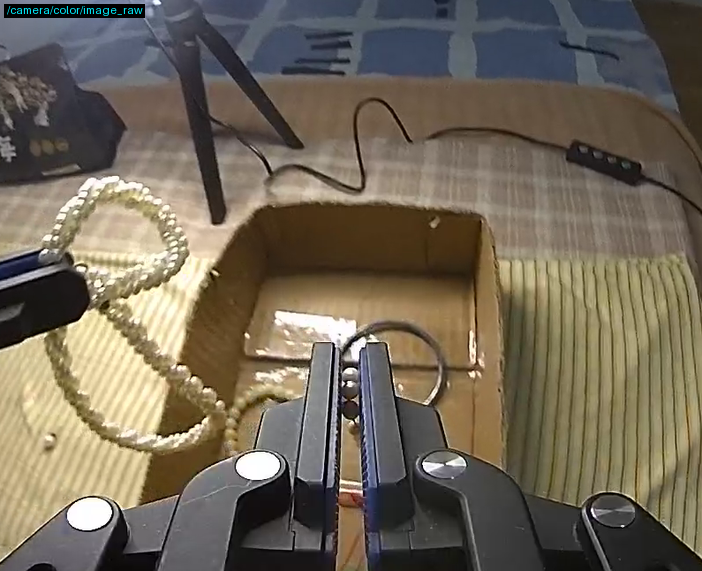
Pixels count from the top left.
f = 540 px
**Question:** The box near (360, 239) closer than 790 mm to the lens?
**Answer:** yes

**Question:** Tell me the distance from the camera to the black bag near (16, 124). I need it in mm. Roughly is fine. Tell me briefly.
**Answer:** Roughly 473 mm from the viewpoint.

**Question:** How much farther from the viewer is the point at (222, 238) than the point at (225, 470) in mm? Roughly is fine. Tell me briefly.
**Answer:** Roughly 362 mm.

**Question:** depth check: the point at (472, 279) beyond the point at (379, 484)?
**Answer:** yes

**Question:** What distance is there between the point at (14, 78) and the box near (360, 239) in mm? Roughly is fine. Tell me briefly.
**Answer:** 379 mm

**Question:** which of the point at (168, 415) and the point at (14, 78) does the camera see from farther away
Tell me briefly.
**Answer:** I think the point at (14, 78).

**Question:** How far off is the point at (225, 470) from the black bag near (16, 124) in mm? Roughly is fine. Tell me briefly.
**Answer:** It's about 547 mm.

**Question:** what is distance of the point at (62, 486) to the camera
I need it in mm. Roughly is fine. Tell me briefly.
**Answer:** It's about 318 mm away.

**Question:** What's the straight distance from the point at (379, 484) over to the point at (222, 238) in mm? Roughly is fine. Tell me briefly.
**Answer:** ~386 mm

